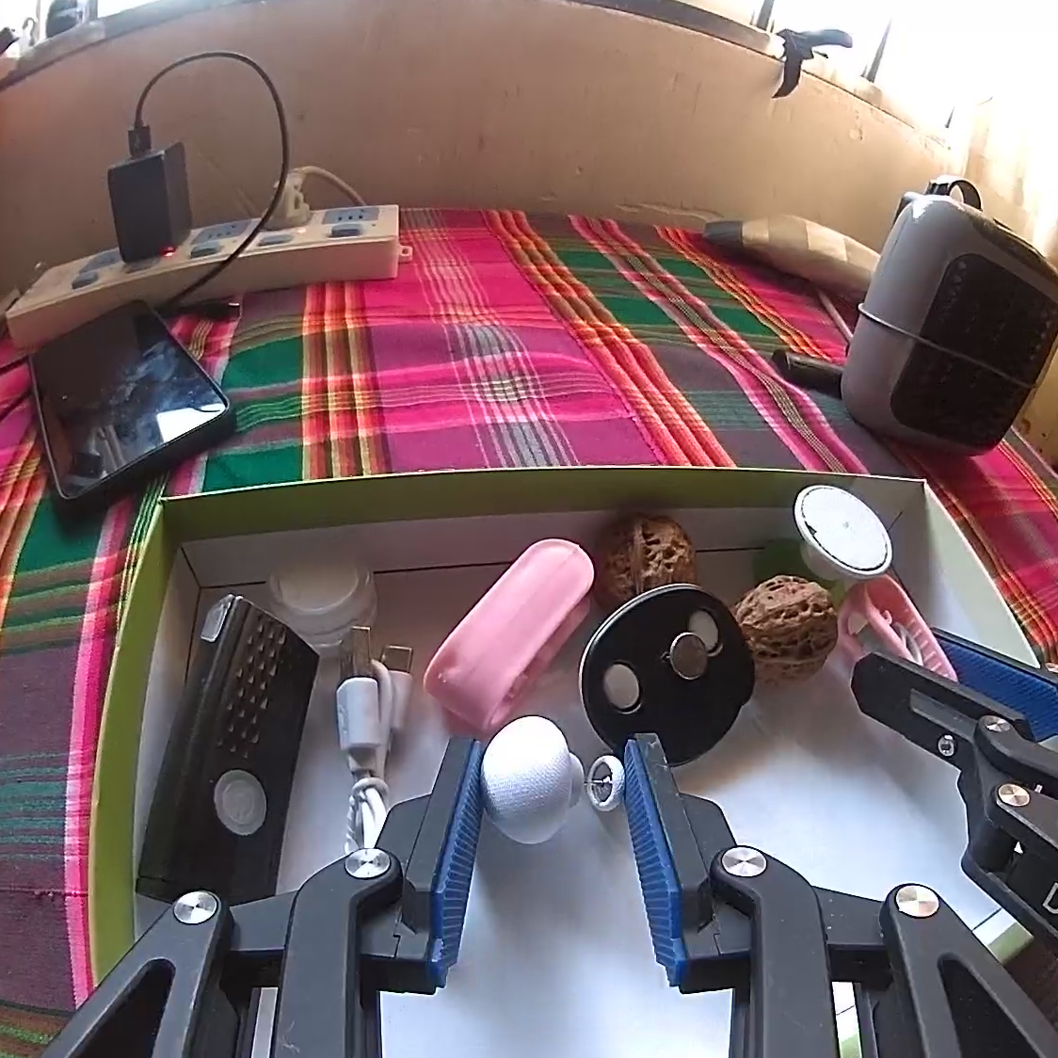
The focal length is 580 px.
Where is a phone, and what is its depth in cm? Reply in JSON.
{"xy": [126, 405], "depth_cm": 17.3}
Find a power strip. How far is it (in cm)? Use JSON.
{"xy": [341, 243], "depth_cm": 24.8}
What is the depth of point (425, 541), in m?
0.15
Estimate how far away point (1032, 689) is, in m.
0.12
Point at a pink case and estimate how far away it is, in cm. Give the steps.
Position in the image: (534, 608)
Endpoints: (450, 713), (576, 545)
Size in pixels = sqrt((576 - 450)**2 + (713 - 545)**2) = 210 px
Real size ~ 4.9 cm
Depth = focal length * real size / size in pixels = 580 * 4.9 / 210 = 13.5 cm
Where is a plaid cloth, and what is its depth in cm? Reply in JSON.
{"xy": [523, 341], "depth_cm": 24.3}
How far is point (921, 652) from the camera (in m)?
0.14
